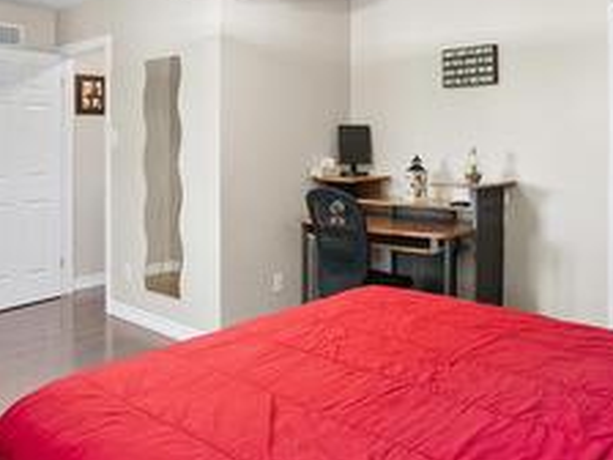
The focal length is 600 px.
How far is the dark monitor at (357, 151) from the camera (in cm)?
440.6
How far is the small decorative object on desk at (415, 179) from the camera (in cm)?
409.6
